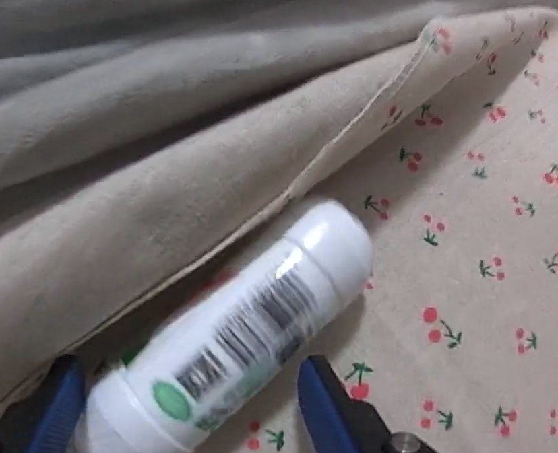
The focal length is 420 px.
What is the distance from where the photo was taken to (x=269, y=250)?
123 millimetres

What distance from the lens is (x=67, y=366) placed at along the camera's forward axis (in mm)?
89

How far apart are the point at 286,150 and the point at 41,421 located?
9.6 centimetres

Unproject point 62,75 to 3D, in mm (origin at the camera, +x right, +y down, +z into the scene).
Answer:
(-51, -39, 87)

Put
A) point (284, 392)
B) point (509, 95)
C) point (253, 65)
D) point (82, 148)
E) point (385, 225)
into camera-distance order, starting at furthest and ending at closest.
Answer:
point (509, 95)
point (385, 225)
point (284, 392)
point (253, 65)
point (82, 148)

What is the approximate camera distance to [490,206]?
0.591 ft

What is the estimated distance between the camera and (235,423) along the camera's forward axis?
0.14m

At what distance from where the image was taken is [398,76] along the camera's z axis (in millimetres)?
143

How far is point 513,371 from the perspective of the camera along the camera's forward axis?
0.488 ft

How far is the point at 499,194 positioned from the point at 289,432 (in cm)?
14.5

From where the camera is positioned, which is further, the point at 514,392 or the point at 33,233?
the point at 514,392

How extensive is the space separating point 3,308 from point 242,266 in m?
0.07

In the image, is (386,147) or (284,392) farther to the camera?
(386,147)

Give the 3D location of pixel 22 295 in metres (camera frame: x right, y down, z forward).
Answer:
(-0.060, 0.016, 0.083)

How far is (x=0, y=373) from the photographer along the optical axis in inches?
3.24

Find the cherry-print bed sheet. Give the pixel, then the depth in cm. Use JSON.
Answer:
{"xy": [476, 443], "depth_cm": 13.6}

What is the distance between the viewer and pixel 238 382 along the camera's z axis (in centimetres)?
11.1

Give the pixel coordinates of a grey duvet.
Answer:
[71, 38]

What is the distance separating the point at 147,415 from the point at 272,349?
0.04m
